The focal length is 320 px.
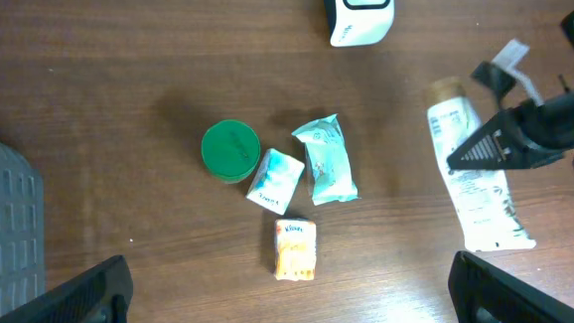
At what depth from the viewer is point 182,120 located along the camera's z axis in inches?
17.34

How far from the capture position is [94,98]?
0.424 meters

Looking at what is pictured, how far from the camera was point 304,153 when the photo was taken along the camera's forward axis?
464 millimetres

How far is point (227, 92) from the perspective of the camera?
0.457 metres

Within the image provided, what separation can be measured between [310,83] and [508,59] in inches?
9.84

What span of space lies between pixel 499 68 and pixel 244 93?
31.7 cm

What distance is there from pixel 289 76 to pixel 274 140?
0.332 feet

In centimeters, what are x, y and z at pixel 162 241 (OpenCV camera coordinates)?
(-15.9, 10.1, 41.4)

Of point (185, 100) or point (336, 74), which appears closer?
point (185, 100)

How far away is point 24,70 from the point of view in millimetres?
414

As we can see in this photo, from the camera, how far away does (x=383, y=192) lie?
0.477m

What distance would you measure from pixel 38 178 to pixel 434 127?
1.594ft

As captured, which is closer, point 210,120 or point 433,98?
point 433,98

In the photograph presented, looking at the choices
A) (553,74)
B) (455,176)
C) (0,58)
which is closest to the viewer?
(455,176)

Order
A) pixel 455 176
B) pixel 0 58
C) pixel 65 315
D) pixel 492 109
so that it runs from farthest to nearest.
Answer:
pixel 492 109 → pixel 0 58 → pixel 455 176 → pixel 65 315

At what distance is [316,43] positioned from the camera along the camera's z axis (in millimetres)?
493

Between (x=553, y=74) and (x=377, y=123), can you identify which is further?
(x=553, y=74)

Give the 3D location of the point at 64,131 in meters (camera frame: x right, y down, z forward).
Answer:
(-0.284, -0.038, 0.412)

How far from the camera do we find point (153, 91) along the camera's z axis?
43.9 centimetres

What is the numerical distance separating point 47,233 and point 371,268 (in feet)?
1.381

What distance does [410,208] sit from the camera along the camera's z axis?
481 millimetres

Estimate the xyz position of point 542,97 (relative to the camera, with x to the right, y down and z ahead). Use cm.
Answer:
(45.5, -11.3, 55.8)

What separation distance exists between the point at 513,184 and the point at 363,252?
0.287 meters
